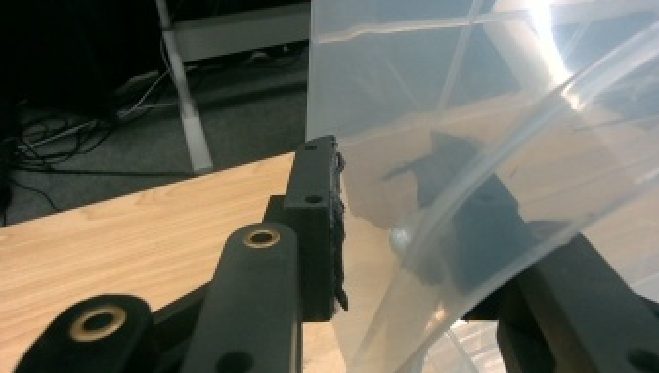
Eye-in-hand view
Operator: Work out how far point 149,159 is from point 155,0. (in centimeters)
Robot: 52.3 centimeters.
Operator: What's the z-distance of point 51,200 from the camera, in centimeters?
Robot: 136.2 centimeters.
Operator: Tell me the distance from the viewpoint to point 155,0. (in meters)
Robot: 1.365 meters.
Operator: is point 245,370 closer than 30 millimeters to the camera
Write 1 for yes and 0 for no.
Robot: 0
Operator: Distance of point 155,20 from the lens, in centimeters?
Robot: 140.7 centimeters.
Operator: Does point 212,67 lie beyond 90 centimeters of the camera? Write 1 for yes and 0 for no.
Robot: 1
